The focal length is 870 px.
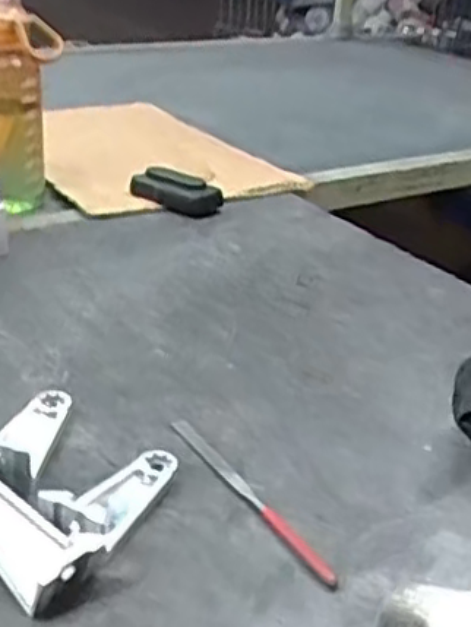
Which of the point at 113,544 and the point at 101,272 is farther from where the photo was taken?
the point at 101,272

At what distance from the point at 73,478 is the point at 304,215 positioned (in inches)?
20.39

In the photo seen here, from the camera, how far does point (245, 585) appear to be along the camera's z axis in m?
0.462

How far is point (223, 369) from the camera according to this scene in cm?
67.0

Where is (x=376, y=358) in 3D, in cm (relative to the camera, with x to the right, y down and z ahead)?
(11.3, 3.6, 69.5)

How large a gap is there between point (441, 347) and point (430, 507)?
20.6cm

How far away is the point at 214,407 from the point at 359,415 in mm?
104

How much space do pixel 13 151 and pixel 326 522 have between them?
2.043 ft

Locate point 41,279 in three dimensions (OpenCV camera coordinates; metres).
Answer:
(-0.171, -0.029, 0.773)

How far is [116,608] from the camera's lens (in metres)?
0.442

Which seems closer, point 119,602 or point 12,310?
point 119,602

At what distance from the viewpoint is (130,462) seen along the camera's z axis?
0.552 meters

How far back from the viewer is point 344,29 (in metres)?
2.149

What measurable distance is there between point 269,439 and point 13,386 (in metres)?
0.189

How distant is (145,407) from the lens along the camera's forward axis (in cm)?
61.3

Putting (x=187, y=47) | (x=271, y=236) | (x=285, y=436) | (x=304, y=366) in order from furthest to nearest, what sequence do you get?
(x=187, y=47) > (x=271, y=236) > (x=304, y=366) > (x=285, y=436)

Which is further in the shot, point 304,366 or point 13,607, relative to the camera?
point 304,366

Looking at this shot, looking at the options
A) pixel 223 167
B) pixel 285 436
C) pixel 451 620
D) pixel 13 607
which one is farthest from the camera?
pixel 223 167

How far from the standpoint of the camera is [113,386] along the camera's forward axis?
635 mm

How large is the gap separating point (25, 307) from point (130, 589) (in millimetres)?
332

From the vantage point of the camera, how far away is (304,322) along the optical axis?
0.741 metres

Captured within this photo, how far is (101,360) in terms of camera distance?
26.41 inches

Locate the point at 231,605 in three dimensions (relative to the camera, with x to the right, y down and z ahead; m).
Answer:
(-0.002, 0.152, 0.448)
